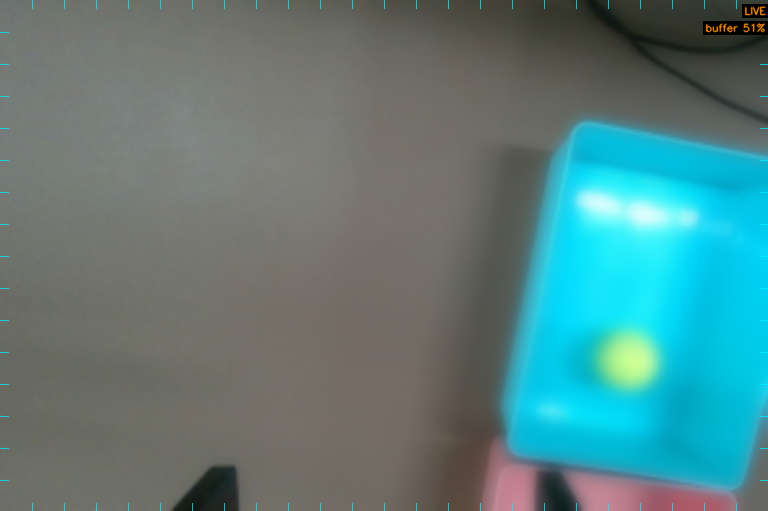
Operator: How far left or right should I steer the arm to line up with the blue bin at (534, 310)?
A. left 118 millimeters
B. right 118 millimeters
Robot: B.
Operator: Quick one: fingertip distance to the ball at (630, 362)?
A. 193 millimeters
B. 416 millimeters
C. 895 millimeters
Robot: B.
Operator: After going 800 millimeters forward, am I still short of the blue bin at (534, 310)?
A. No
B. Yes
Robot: A.
